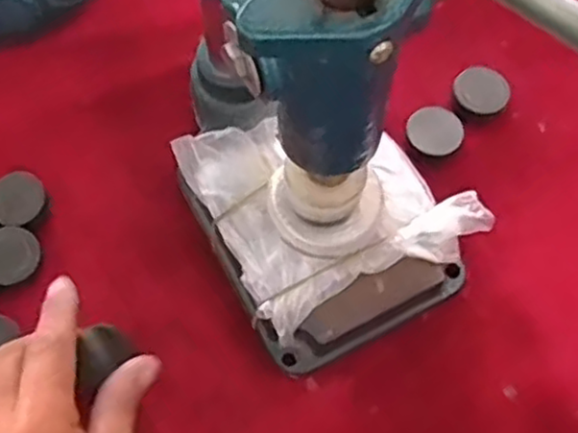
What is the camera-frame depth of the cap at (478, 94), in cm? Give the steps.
Edges: (452, 91), (511, 91)
Actual span across the line of sight: about 3.6 cm
Span in the image = 511 - 452 = 59 px
Focal length: about 710 px
Distance from the camera = focal length * actual span / span in the image = 710 * 3.6 / 59 = 43.3 cm
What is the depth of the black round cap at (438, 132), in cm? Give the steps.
Edges: (405, 131), (464, 131)
Actual span across the line of sight: about 3.5 cm
Span in the image = 464 - 405 = 59 px
Distance from the camera = focal length * actual span / span in the image = 710 * 3.5 / 59 = 42.1 cm
